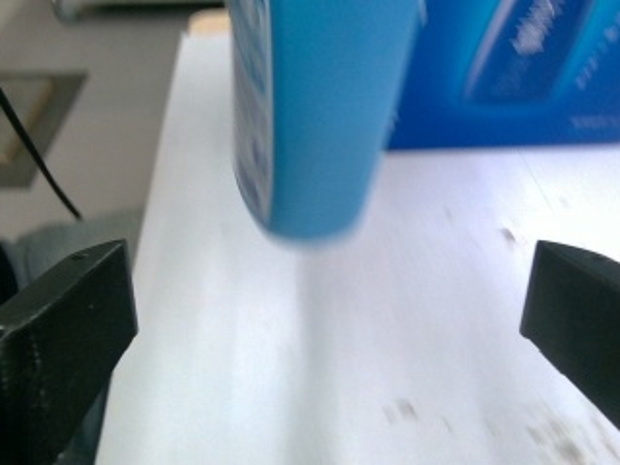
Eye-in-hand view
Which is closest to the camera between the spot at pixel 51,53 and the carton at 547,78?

The carton at 547,78, it seems.

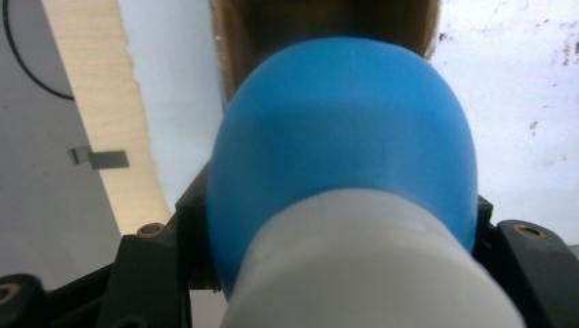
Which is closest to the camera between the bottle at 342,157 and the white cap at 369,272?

The white cap, it seems.

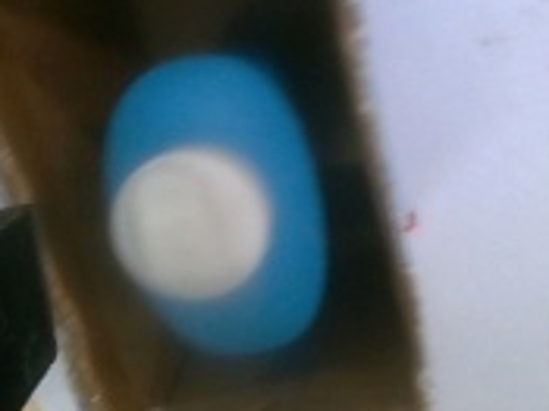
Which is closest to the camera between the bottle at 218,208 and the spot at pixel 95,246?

The bottle at 218,208, it seems.

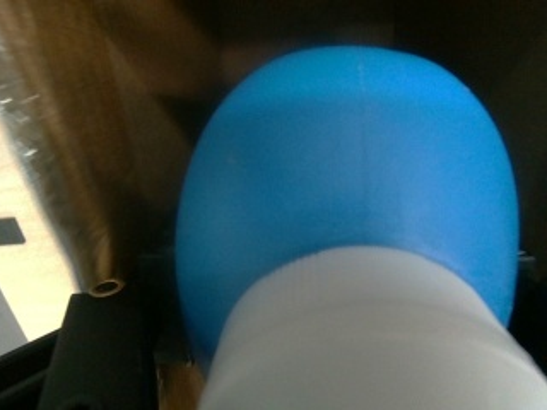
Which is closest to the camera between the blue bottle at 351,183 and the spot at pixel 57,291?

The blue bottle at 351,183, it seems.

